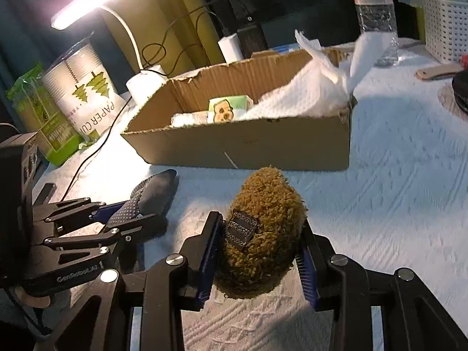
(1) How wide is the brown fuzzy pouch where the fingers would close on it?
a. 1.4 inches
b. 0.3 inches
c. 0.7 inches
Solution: a
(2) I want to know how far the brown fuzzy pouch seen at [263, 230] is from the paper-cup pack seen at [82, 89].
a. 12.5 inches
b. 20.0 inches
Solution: b
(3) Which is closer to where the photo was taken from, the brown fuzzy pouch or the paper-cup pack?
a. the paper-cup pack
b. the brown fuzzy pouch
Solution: b
